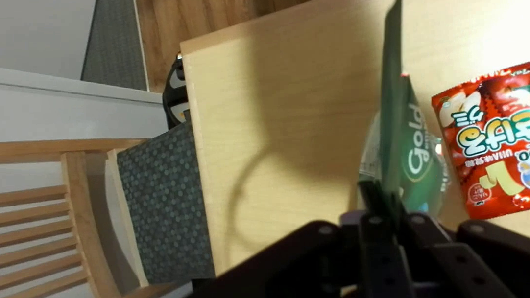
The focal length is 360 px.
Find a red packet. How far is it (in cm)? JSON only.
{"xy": [515, 176], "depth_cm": 36.3}
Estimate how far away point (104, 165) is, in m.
1.041
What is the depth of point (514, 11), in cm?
36.7
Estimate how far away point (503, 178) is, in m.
0.366
